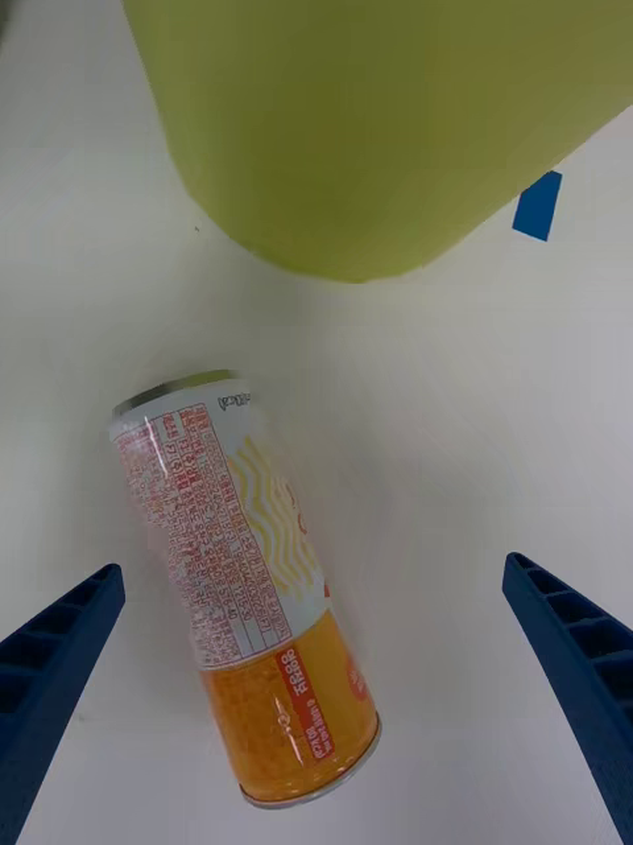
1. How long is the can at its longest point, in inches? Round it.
5
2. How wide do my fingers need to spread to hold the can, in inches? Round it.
2
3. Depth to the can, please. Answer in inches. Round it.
6
